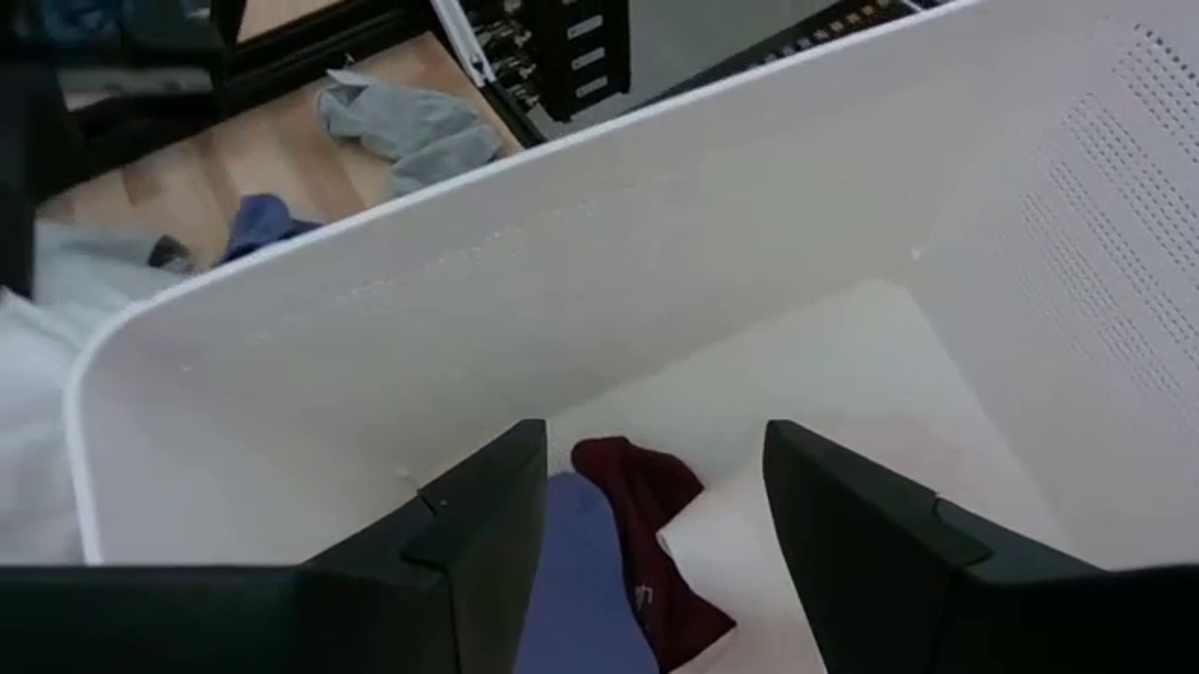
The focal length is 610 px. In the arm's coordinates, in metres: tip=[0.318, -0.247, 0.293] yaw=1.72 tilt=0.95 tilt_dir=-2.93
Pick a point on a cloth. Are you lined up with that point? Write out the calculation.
Cloth: at (651, 485)
Going straight down, the gripper lands at: (670, 631)
Error right in the picture ≈ -0.007 m
Error up in the picture ≈ 0.071 m
Picture right, in the arm's axes = (cos(yaw), sin(yaw)) = (cos(1.72), sin(1.72)) = (-0.149, 0.989)
Picture up, in the arm's axes = (-sin(yaw), cos(yaw)) = (-0.989, -0.149)
Move = error right × picture right + error up × picture up = -0.007 × (-0.149, 0.989) + 0.071 × (-0.989, -0.149) = (-0.069, -0.018) m
Target = tip + move = (0.318, -0.247) + (-0.069, -0.018) = (0.249, -0.265) m
Distance to move = √((-0.069)² + (-0.018)²) = 0.071 m
Lined up (within 0.02 m)? 0.071 ≥ 0.02, so no
